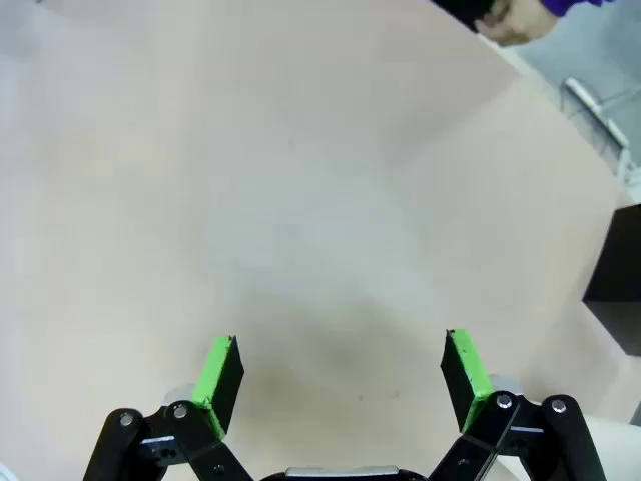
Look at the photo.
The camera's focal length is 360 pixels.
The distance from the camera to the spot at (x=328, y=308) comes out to 9.8 inches.
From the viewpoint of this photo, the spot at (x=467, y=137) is 10.8 inches away.
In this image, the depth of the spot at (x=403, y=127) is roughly 10.6 inches.
